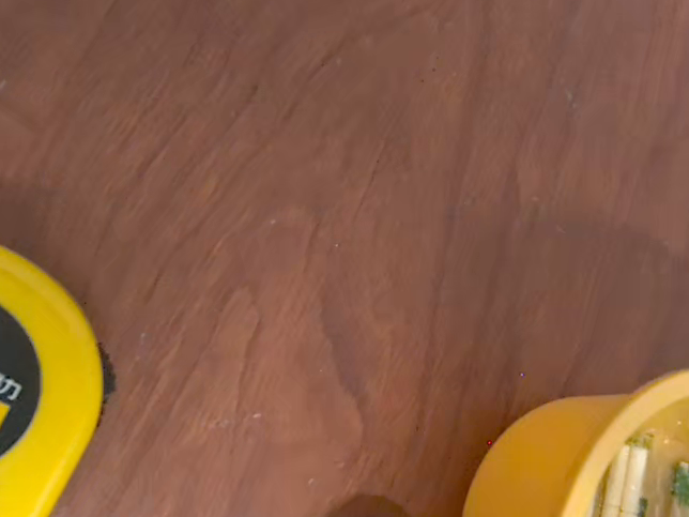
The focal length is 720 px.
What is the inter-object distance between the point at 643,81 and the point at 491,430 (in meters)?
0.13

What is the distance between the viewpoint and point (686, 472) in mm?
226

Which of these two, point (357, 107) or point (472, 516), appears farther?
point (357, 107)

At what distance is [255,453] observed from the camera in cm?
19.1

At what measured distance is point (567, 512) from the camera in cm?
15.1

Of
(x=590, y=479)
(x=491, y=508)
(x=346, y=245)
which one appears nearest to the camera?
(x=590, y=479)

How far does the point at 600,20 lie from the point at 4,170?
0.597 ft

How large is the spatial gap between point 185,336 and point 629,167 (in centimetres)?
15.4

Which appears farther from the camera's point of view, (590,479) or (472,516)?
(472,516)

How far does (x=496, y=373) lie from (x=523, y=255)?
3.6cm

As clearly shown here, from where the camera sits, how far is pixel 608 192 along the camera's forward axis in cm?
23.6

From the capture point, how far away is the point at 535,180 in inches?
8.94

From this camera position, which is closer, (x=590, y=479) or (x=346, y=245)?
(x=590, y=479)

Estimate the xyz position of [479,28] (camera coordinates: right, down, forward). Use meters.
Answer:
(0.043, -0.065, 0.224)

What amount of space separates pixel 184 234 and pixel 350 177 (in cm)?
4.7

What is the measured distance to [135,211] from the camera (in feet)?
0.62

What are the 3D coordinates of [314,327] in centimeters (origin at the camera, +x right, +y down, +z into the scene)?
(-0.7, 1.8, 19.9)

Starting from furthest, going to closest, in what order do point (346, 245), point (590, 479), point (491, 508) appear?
point (346, 245), point (491, 508), point (590, 479)

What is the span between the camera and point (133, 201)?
18.8 centimetres

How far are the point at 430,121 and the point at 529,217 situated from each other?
42mm

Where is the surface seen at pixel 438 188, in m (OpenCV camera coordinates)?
(0.029, -0.019, 0.215)

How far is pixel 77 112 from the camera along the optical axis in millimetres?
186

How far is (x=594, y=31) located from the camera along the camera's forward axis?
0.786 ft
